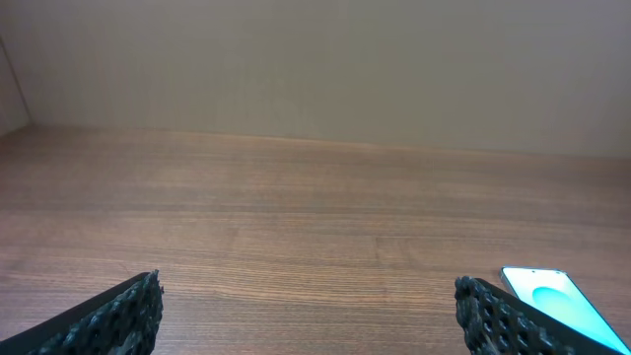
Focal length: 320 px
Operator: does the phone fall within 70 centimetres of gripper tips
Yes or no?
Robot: Yes.
